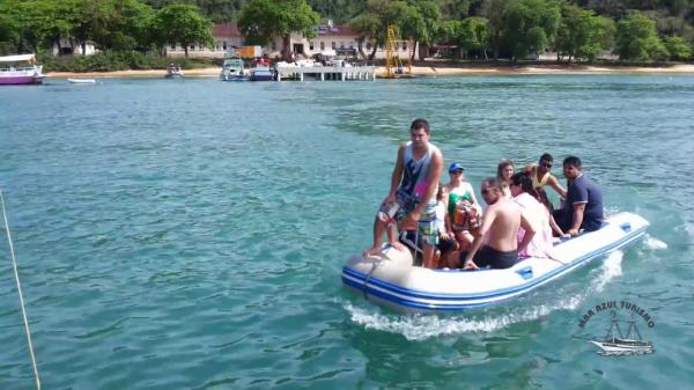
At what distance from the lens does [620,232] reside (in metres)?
11.5

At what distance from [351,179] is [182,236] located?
6548 mm

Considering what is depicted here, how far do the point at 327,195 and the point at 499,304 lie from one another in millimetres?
7796

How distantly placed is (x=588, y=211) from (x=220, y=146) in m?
16.5

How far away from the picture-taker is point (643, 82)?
73.0 metres

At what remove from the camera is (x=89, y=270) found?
10.7 meters

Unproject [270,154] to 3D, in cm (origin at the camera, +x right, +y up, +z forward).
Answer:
(-269, 141, 2273)

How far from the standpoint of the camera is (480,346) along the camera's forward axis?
26.1 feet

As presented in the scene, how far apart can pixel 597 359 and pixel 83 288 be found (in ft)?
23.9

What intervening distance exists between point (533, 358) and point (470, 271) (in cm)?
149

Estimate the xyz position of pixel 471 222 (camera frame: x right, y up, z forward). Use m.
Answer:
(1.80, -0.40, 9.43)

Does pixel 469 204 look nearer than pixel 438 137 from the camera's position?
Yes

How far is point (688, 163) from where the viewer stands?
2061cm

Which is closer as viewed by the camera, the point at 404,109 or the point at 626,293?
the point at 626,293

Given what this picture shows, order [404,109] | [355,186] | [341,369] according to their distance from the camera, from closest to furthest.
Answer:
[341,369], [355,186], [404,109]

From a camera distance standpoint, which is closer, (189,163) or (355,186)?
(355,186)

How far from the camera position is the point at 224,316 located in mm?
8859

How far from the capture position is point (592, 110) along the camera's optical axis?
130 feet

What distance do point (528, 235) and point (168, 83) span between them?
219ft

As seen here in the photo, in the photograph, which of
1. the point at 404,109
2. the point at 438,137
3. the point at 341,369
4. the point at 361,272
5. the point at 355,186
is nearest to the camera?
the point at 341,369

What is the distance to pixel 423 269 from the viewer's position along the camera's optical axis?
8.52 meters

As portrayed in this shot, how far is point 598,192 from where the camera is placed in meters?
11.2

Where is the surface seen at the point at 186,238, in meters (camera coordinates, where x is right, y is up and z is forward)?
(-3.05, -0.84, 12.38)
